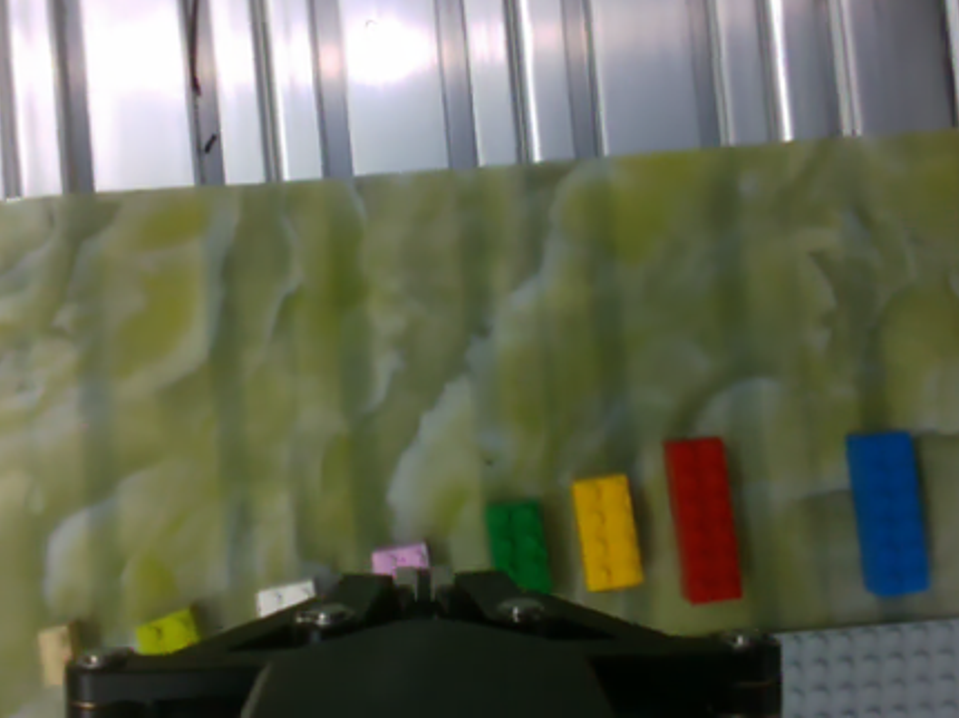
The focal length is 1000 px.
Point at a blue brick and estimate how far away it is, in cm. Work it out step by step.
Pixel: (879, 451)
Opposite edges: (878, 434), (900, 593)
Size in the image = √((900 − 878)² + (593 − 434)²) = 161 px
Physical size ≈ 4.8 cm
Depth = focal length × physical size ÷ size in the image = 1000 × 4.8 ÷ 161 = 29.8 cm
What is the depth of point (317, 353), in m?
0.311
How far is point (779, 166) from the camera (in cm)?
31.8
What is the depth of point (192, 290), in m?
0.310
